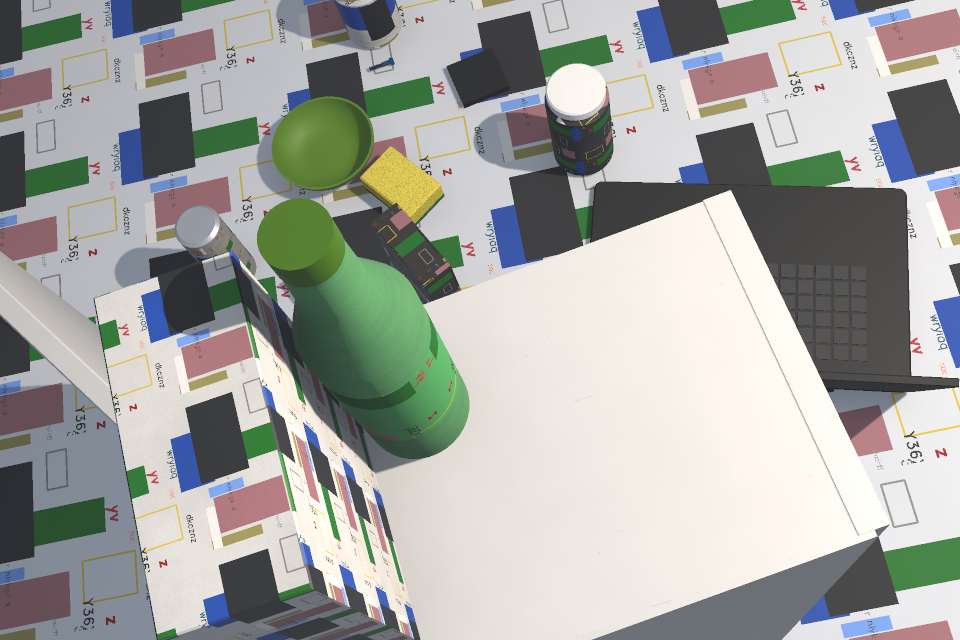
Work out how far the point at (x=719, y=513) is from the camera's viewpoint.
(1) 1.0 ft
(2) 2.0 ft
(3) 0.5 ft
(4) 4.0 ft
(2) 2.0 ft
Let me check the distance from the can near (x=209, y=236) to the tile near (x=478, y=78).
(1) 0.9 ft
(2) 1.3 ft
(2) 1.3 ft
Give the 3D distance separating the sponge near (x=402, y=184) and the point at (x=299, y=568).
(1) 2.2 ft
(2) 1.5 ft
(3) 3.3 ft
(3) 3.3 ft
camera to the can near (x=209, y=236) distance pls
(1) 2.7 ft
(2) 4.2 ft
(3) 1.7 ft
(2) 4.2 ft
